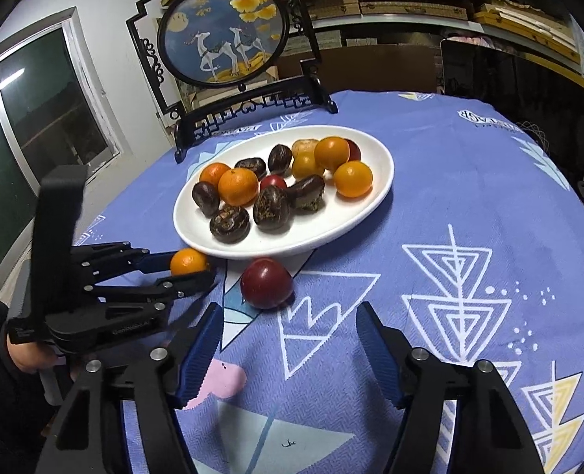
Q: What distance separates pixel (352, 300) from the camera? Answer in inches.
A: 6.7in
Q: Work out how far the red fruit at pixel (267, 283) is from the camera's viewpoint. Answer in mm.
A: 163mm
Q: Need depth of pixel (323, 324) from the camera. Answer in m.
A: 0.161m
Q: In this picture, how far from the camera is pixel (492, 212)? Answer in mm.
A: 187mm
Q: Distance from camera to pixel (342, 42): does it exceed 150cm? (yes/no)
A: no
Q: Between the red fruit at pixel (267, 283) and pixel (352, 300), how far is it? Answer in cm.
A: 6.4cm
